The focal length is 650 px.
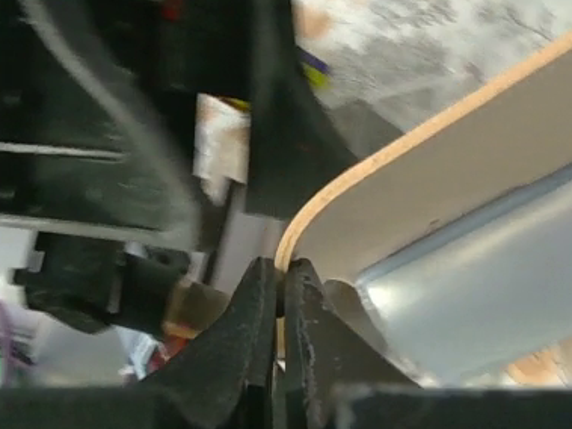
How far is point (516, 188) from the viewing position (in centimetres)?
15.6

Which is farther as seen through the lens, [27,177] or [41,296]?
[41,296]

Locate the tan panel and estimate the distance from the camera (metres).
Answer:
(522, 115), 0.127 metres

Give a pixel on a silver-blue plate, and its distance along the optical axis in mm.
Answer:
[536, 251], 161 mm

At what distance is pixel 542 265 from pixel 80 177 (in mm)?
133

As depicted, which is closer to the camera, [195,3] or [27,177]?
[27,177]

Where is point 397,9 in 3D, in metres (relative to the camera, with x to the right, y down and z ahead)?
(0.087, -0.160, 0.503)

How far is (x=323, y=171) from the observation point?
261 millimetres

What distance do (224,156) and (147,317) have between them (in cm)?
16.7

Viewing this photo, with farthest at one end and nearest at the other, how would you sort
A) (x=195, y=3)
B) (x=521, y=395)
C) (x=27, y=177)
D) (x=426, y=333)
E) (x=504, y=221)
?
(x=195, y=3), (x=27, y=177), (x=426, y=333), (x=504, y=221), (x=521, y=395)

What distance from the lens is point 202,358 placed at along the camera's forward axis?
3.44 inches

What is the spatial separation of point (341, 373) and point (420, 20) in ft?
1.439

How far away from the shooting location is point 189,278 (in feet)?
1.913

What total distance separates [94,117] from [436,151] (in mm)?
110

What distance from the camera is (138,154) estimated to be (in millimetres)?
183

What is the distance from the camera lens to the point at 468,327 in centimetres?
17.6

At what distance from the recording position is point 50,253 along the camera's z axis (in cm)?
49.4

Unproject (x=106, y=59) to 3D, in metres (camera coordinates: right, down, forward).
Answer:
(-0.054, -0.046, 0.193)

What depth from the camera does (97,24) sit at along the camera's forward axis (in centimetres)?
24.6
